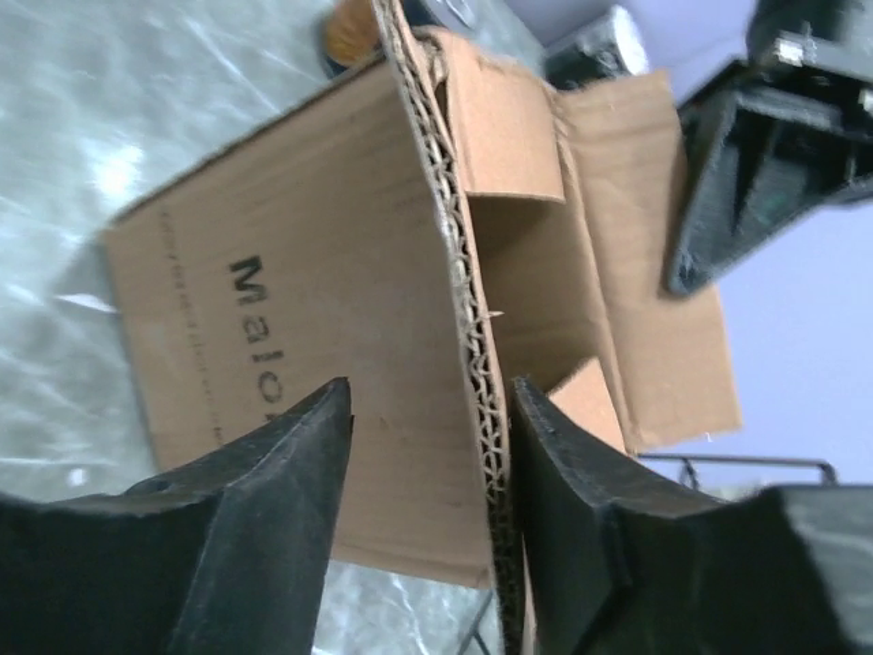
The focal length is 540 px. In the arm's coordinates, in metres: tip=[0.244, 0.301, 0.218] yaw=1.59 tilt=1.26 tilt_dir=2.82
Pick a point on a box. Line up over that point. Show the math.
Box: at (446, 228)
Where the gripper would land: (409, 392)
Error right in the picture ≈ -0.027 m (as if seen from straight overhead; perspective puts the point's pixel right of the landing spot)
Error up in the picture ≈ 0.031 m
Picture right, in the arm's axes = (cos(yaw), sin(yaw)) = (cos(1.59), sin(1.59)) = (-0.019, 1.000)
Picture up, in the arm's axes = (-sin(yaw), cos(yaw)) = (-1.000, -0.019)
Move = error right * picture right + error up * picture up = -0.027 * (-0.019, 1.000) + 0.031 * (-1.000, -0.019) = (-0.030, -0.028) m
Target = tip + move = (0.244, 0.301) + (-0.030, -0.028) = (0.214, 0.273) m
Length of the move = sqrt((-0.030)^2 + (-0.028)^2) = 0.041 m
Lined up to begin with (within 0.02 m)? 0.041 >= 0.02, so no
